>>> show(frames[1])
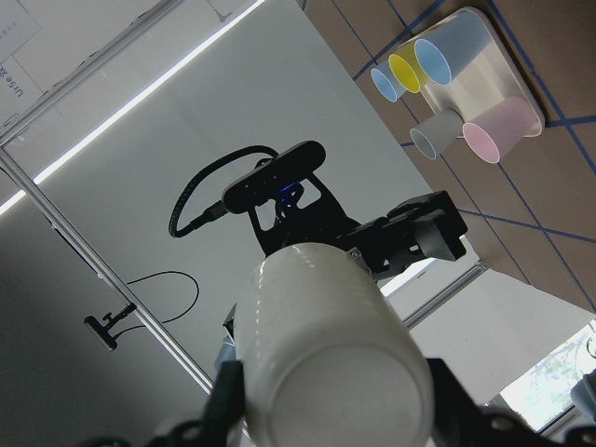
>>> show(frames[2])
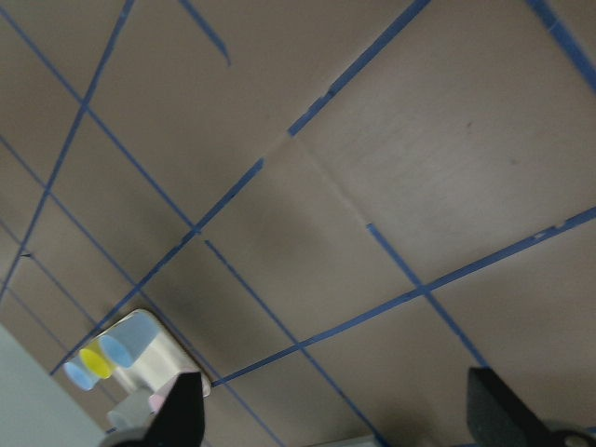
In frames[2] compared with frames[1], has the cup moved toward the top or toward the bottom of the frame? Toward the bottom.
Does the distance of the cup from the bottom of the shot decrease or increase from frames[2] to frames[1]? Increase.
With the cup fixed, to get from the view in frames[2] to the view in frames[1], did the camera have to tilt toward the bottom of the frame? Yes.
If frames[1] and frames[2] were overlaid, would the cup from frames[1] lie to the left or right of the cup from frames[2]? Right.
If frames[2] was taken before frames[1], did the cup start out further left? Yes.
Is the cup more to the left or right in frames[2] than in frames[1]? Left.
